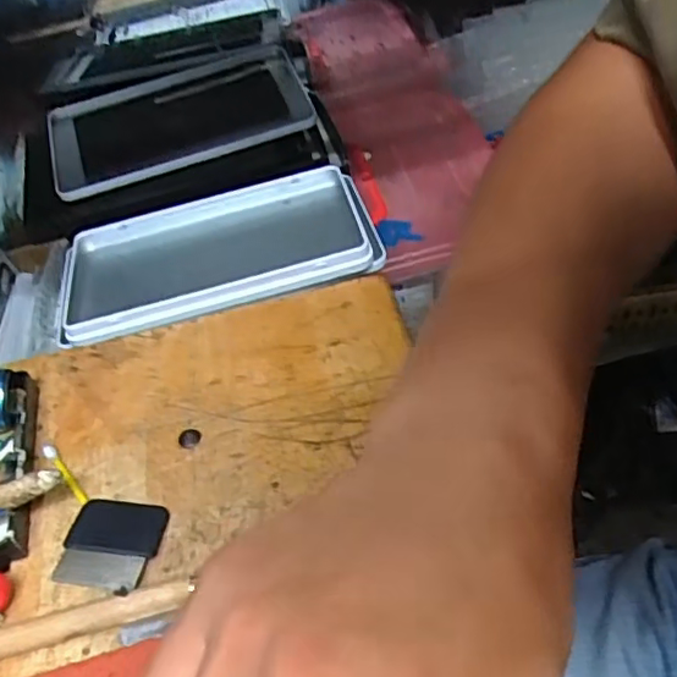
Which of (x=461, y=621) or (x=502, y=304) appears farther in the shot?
(x=502, y=304)

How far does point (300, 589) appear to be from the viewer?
16.1 centimetres

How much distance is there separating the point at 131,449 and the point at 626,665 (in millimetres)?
293

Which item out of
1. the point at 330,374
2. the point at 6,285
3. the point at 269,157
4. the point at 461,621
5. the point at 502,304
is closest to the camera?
the point at 461,621

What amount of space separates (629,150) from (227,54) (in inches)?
12.60

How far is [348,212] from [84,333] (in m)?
0.18

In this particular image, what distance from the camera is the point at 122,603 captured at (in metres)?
0.27

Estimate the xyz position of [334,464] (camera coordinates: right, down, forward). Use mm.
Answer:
(-2, 56, 311)

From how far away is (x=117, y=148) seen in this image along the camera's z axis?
46.6cm

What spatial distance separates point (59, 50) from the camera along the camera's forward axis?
64.2 cm

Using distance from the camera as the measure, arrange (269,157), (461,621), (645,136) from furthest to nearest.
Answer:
(269,157)
(645,136)
(461,621)

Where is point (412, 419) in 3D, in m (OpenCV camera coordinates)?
(0.021, 0.023, 0.201)

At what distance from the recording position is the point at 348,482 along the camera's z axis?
0.19 metres

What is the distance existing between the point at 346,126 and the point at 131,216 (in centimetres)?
18.4

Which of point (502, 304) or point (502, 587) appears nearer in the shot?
point (502, 587)

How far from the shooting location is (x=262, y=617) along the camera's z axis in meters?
0.16

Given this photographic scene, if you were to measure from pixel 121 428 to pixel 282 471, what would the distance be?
0.284 ft

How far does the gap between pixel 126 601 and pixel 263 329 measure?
15.2cm

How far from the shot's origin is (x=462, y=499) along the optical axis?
0.18 metres

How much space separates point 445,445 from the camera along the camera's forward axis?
190 millimetres

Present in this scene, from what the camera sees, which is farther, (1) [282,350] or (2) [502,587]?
(1) [282,350]

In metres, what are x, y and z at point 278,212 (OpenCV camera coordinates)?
(-0.039, -0.082, 0.455)

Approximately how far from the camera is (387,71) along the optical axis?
56.4 cm
